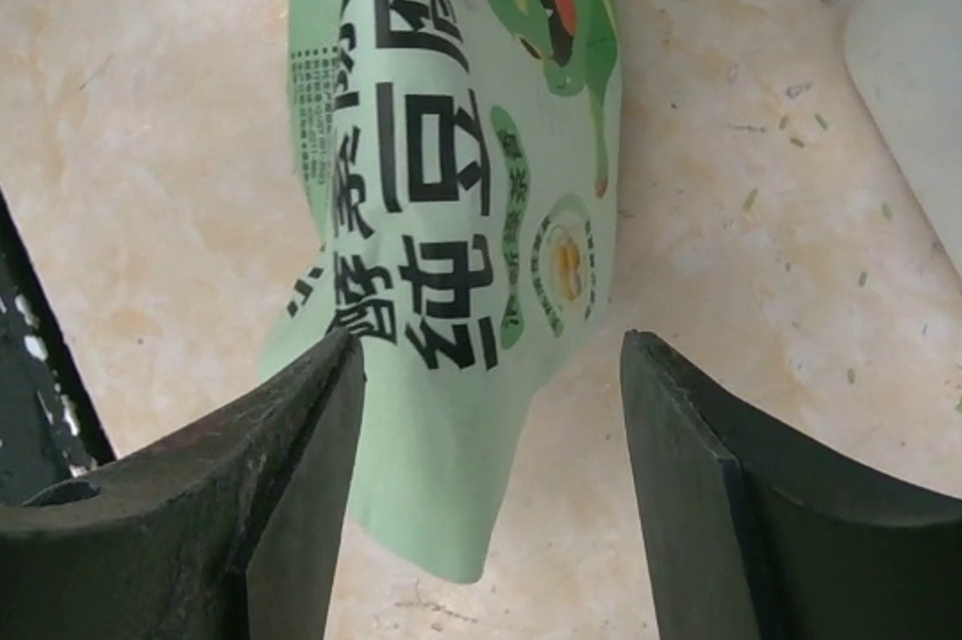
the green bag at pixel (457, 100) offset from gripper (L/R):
0.8 cm left
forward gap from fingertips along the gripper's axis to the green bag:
3.9 cm
